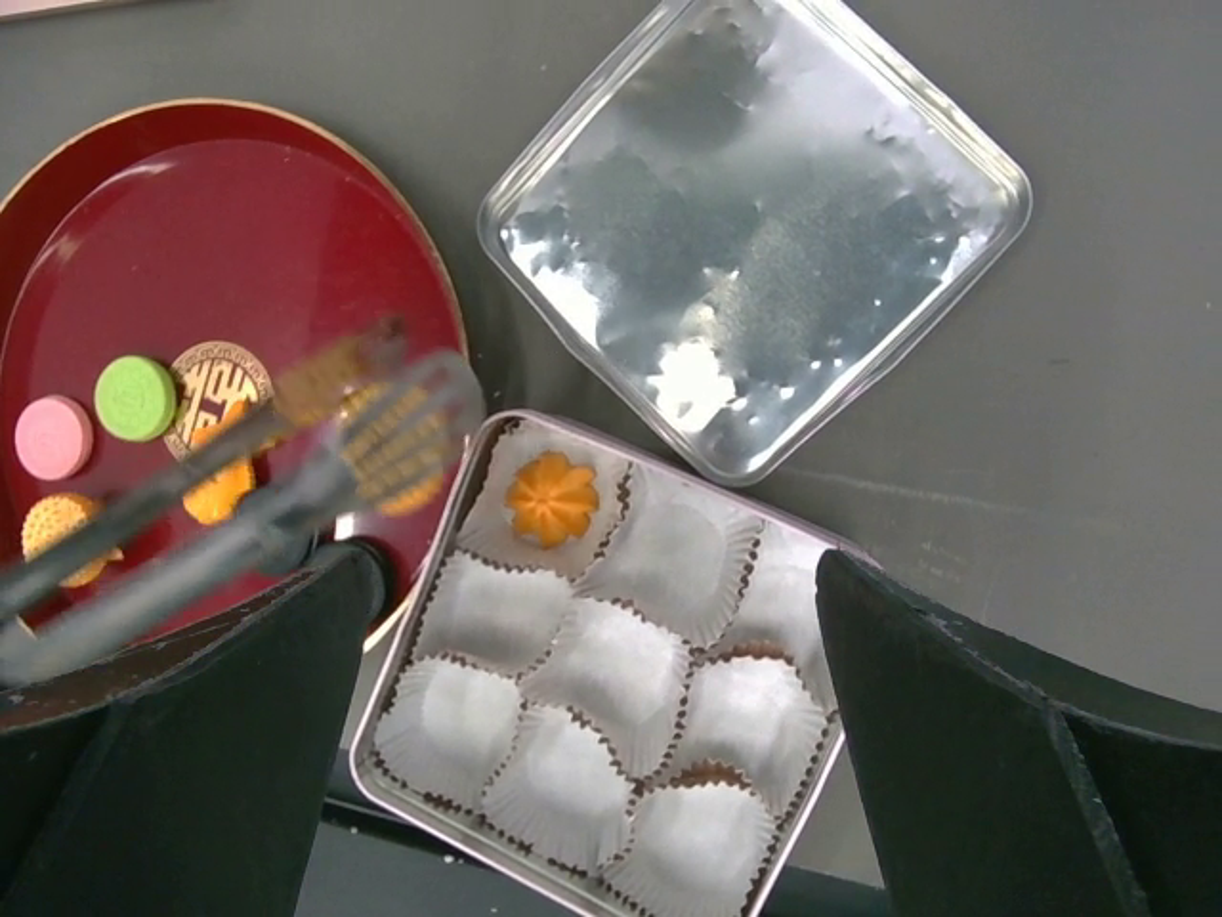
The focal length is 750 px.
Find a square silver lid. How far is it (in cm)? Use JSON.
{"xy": [755, 220], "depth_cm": 33.8}
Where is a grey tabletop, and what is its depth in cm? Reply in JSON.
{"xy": [1108, 440], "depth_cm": 31.5}
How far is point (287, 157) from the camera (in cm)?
37.8
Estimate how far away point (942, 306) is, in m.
0.32
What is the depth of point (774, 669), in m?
0.32
